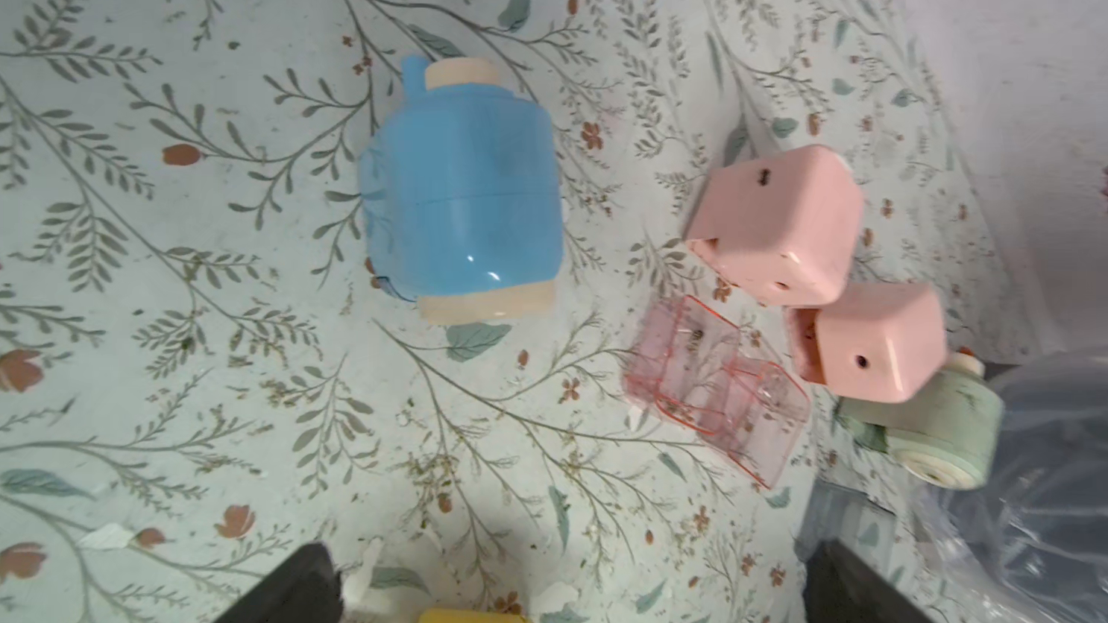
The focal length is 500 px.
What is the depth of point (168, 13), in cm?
17.7
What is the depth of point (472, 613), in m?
0.226
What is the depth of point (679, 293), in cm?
30.1
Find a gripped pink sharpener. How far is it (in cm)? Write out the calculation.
Pixel: (775, 222)
Edges: (700, 200), (857, 241)
Apparent size = sqrt((857 - 700)**2 + (241 - 200)**2) = 162 px
Actual size ~ 8.7 cm
Distance = focal length * actual size / apparent size = 500 * 8.7 / 162 = 26.9 cm
